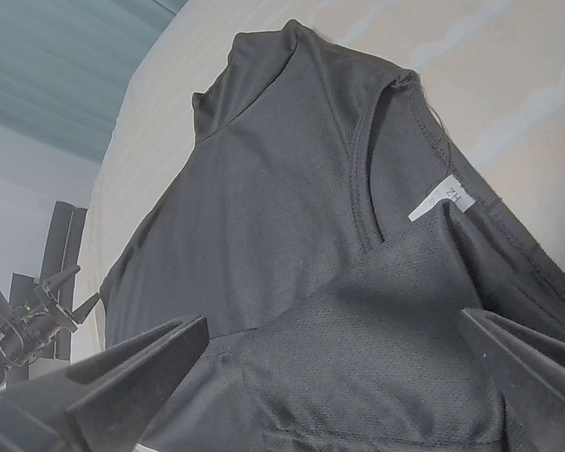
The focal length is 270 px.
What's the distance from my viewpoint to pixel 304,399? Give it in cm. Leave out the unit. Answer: 14.4
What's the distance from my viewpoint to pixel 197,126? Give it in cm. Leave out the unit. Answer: 32.8
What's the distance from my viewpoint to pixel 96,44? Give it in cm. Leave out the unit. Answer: 128.0
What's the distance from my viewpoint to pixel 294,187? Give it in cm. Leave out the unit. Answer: 18.4
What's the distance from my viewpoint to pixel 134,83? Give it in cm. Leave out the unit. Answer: 107.3
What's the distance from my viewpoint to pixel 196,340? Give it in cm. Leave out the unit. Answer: 9.4
